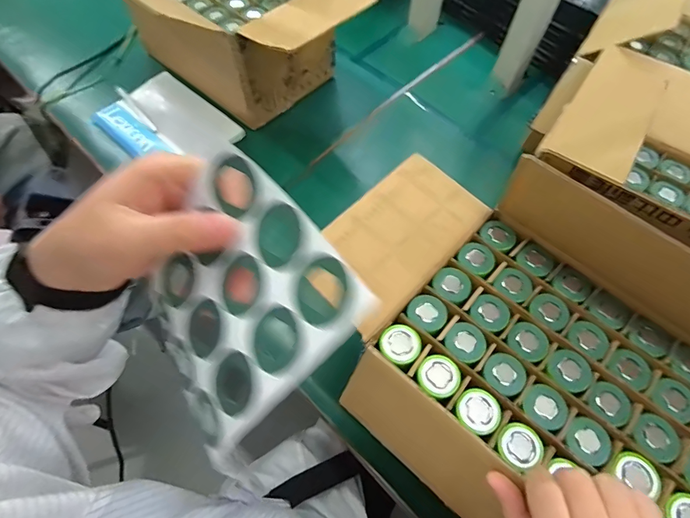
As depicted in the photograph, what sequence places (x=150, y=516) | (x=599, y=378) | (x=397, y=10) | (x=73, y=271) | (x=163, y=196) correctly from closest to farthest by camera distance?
(x=163, y=196), (x=73, y=271), (x=150, y=516), (x=599, y=378), (x=397, y=10)

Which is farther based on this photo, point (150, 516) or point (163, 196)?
point (150, 516)

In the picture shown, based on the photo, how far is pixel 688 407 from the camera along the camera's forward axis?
0.308 meters

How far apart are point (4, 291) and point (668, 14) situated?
2.258 ft

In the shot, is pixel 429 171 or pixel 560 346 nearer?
pixel 560 346

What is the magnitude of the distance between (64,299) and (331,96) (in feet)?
1.858

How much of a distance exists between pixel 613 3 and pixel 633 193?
43.7 cm

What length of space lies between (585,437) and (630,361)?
7.7 centimetres

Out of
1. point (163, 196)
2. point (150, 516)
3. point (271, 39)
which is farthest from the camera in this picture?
point (271, 39)

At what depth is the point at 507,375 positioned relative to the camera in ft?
1.038

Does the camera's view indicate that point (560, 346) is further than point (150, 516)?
Yes

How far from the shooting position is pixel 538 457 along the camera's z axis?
289mm

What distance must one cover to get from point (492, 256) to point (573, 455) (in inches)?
6.61

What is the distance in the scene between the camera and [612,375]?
317 mm

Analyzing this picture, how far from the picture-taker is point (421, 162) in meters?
0.404

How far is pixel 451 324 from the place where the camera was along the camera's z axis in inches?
13.22

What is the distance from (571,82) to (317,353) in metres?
0.485

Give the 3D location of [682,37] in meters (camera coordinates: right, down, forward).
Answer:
(0.458, -0.301, 0.543)

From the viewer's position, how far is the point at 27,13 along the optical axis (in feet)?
3.667

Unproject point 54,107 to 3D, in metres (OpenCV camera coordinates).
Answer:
(-0.496, -0.258, 0.682)

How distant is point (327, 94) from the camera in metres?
0.706

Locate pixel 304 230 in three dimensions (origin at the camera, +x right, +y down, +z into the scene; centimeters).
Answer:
(-1.8, -1.3, 17.9)

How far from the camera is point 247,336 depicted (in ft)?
0.640
